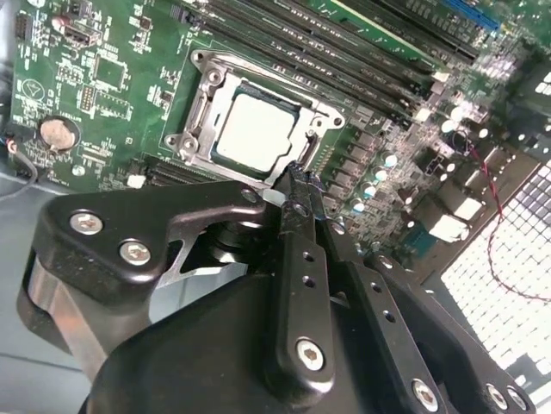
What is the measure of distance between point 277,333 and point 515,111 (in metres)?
0.236

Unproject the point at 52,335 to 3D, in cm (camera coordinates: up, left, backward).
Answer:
(-2.9, 5.0, -7.6)

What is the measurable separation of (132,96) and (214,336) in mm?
186

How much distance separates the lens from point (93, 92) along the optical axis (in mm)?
206

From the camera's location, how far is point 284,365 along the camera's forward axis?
0.191ft

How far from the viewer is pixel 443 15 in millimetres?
192

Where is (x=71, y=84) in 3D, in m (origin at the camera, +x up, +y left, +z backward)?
(0.072, 0.122, -0.203)

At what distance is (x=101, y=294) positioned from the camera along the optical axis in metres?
0.066

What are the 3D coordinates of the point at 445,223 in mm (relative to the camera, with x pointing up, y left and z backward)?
(-13, -119, -235)

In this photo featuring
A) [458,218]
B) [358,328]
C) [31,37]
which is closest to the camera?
[358,328]

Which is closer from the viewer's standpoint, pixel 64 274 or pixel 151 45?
pixel 64 274

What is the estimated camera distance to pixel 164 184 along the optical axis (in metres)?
0.238

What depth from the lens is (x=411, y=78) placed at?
0.683 ft

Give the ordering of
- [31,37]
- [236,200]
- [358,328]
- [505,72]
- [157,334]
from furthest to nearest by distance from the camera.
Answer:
[505,72]
[31,37]
[236,200]
[358,328]
[157,334]

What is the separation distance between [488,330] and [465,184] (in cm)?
9.6

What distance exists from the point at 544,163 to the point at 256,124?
0.577 ft

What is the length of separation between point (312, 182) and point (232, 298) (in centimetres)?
8.7

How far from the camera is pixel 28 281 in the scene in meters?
0.073

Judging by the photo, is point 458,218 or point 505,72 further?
point 458,218

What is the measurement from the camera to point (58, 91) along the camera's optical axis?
0.205 metres

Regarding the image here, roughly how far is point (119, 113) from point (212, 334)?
190mm

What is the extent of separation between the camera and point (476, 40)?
199 mm

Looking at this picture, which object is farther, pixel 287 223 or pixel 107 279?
pixel 287 223
